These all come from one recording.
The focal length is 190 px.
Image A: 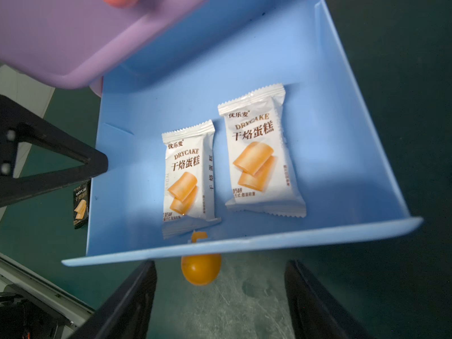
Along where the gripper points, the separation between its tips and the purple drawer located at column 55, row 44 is 3.1 inches.
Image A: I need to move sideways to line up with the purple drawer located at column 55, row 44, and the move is 4.1 inches to the left.
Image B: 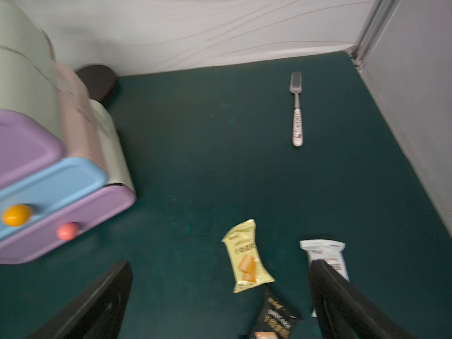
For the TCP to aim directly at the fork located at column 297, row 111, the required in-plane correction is 6.9 inches to the right and 0.3 inches up.
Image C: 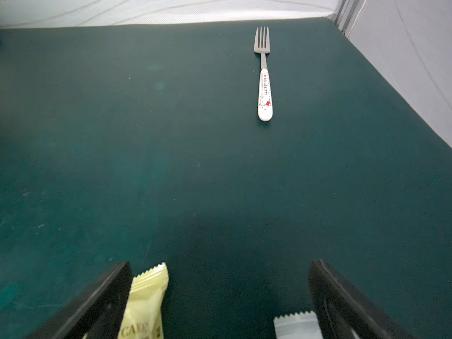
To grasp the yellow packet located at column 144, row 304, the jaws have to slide left.
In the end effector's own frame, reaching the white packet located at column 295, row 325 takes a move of 1.9 inches to the right, 1.8 inches down and 0.1 inches forward.
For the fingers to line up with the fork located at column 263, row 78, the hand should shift 2.6 inches to the right.
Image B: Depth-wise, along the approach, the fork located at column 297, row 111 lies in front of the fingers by 13.7 inches.
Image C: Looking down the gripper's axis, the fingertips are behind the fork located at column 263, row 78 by 8.7 inches.
